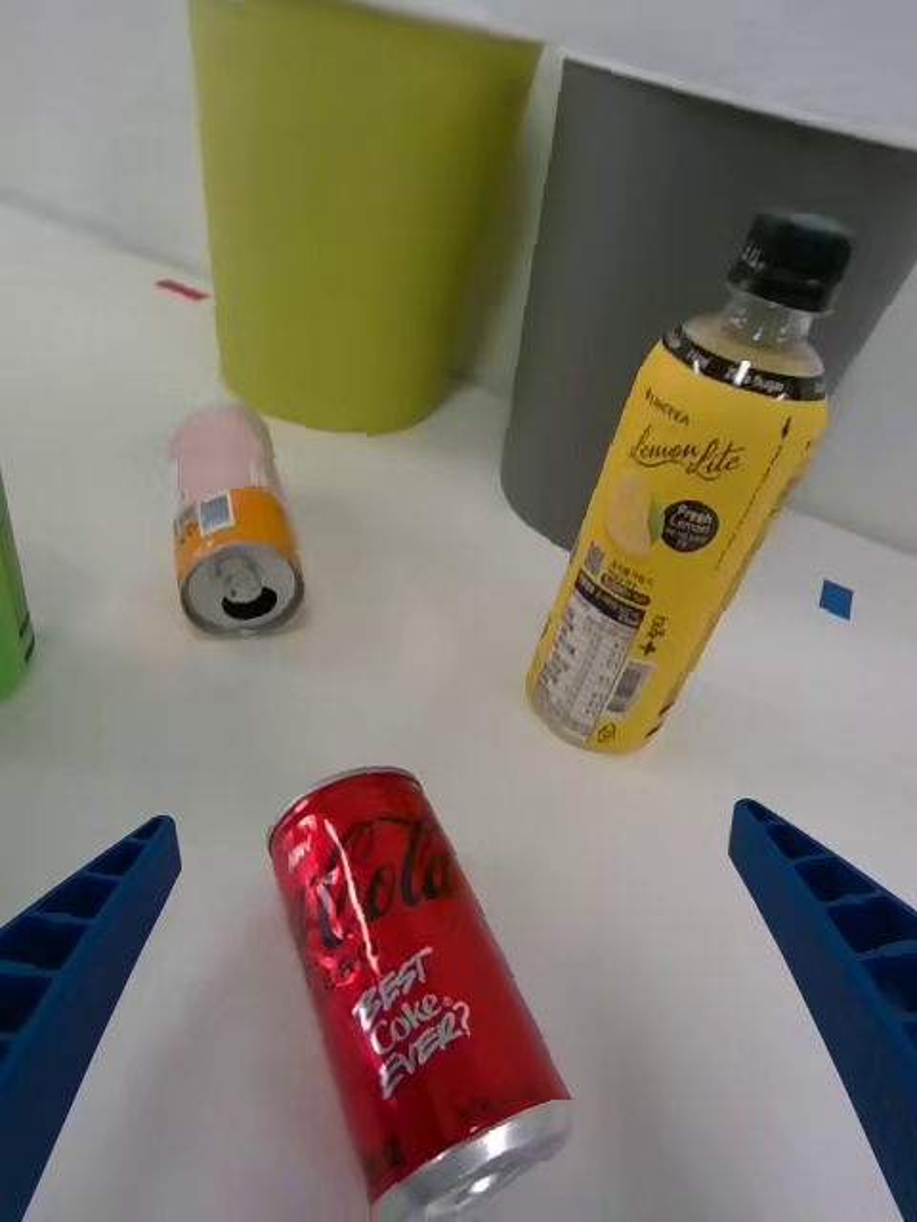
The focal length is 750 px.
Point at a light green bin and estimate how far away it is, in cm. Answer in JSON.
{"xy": [342, 199], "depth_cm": 40.9}
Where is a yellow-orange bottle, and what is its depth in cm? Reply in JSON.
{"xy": [677, 522], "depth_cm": 24.9}
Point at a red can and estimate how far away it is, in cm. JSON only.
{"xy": [415, 978], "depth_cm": 18.2}
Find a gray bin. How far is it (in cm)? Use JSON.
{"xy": [669, 287], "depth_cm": 33.8}
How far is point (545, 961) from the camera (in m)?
0.248
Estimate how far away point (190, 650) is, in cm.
32.3
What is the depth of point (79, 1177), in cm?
18.2
